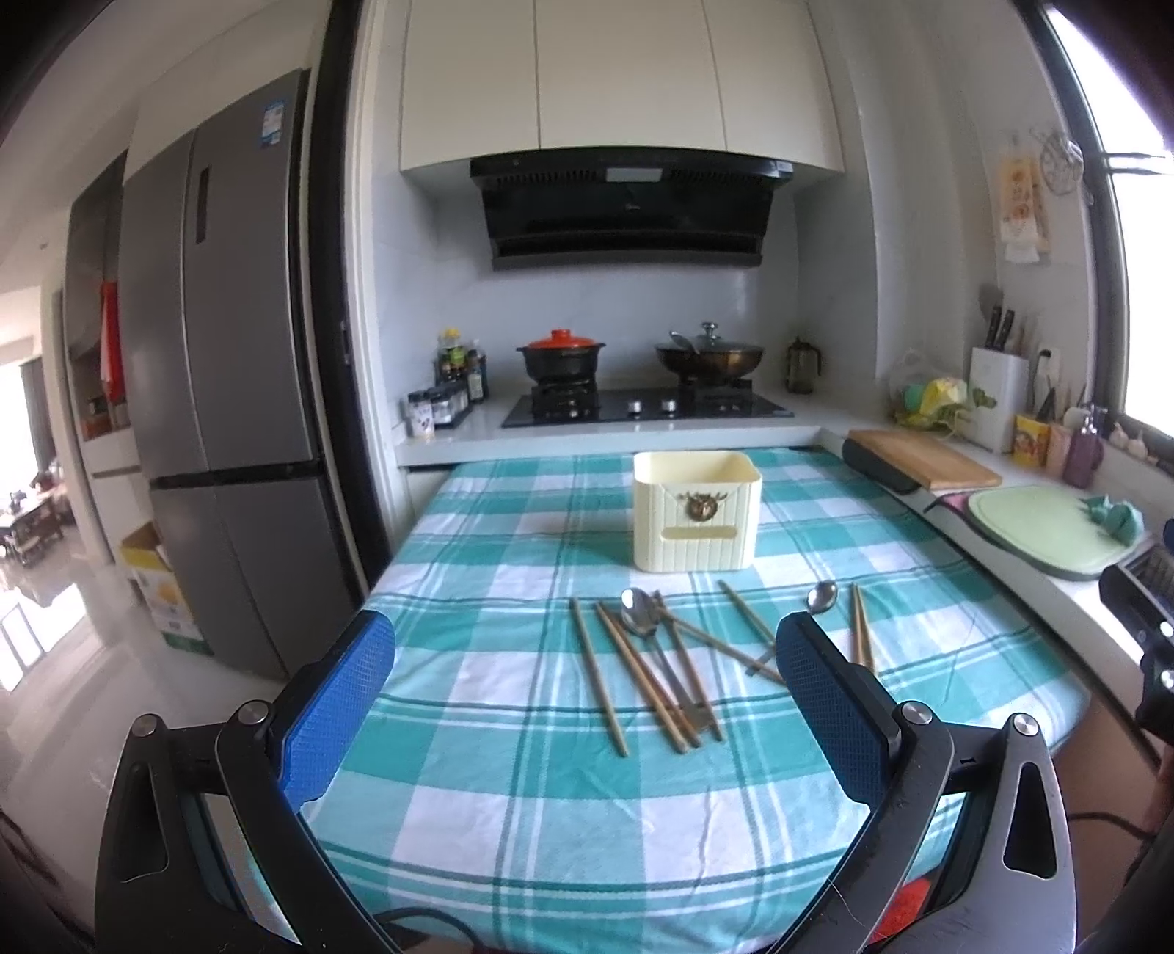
Determine whether the cream utensil holder seen at (695, 501) is narrower than 11 inches.
Yes.
When you look at this photo, can you tell me which of the two, the metal spoon seen at (637, 607) or the fridge, is positioned farther away from the camera that took it?
The fridge.
How far do you reckon the cream utensil holder seen at (695, 501) is from the fridge seen at (218, 356)?
45.8 inches.
